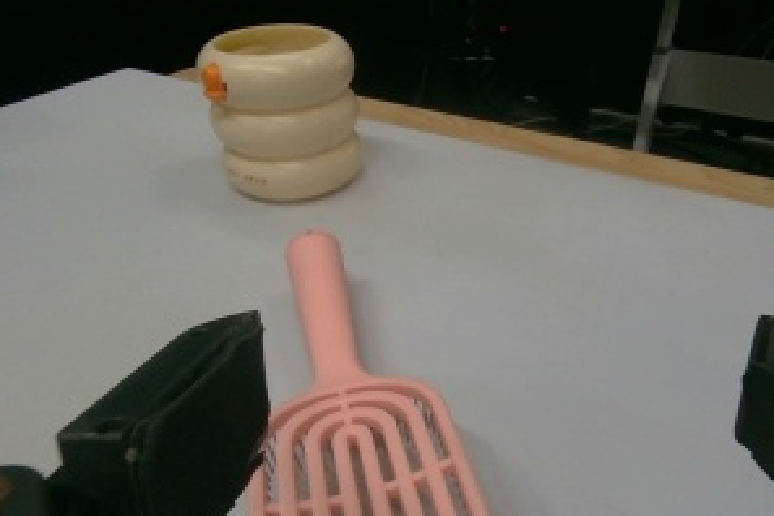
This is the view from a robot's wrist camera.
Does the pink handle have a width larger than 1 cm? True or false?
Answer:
True.
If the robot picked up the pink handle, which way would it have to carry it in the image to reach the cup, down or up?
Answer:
up
